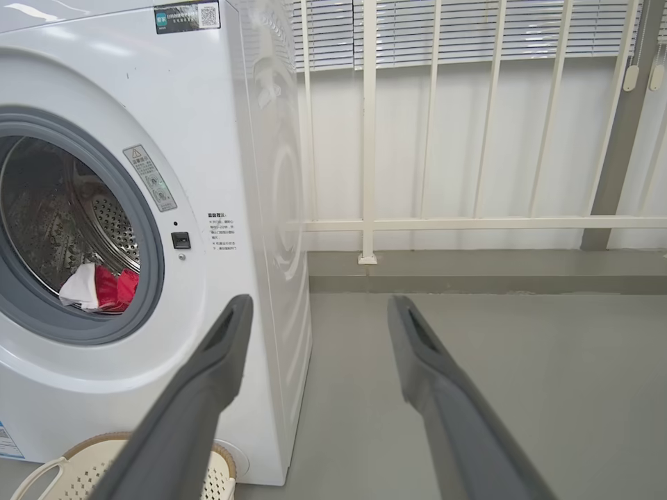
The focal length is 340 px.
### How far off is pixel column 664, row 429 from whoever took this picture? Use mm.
700

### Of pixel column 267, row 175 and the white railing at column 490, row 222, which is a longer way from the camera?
white railing at column 490, row 222

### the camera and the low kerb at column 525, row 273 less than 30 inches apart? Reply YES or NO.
NO

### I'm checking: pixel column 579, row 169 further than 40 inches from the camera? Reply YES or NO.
YES

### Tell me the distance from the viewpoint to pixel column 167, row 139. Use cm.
38.1

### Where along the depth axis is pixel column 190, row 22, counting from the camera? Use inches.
13.5

